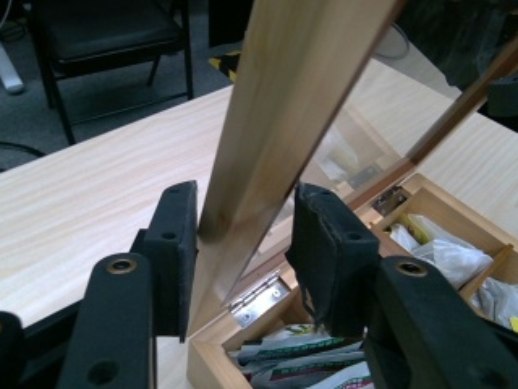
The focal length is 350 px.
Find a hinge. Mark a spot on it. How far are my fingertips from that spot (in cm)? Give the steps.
Where the fingertips would meet: at (246, 217), depth ≈ 11.4 cm
Hinge: at (253, 303), depth ≈ 20.2 cm
Forward = object depth − fingertip depth = 20.2 − 11.4 = 8.8 cm
Right of the fingertips ≈ 1.1 cm
Down from the fingertips ≈ 5.5 cm
Total distance = √(forward² + right² + down²) = √(8.8² + 1.1² + 5.5²) = 10.4 cm
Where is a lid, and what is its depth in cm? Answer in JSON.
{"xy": [288, 115], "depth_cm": 6.4}
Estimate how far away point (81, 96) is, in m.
1.45
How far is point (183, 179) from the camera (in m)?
0.36
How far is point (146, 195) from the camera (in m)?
0.34
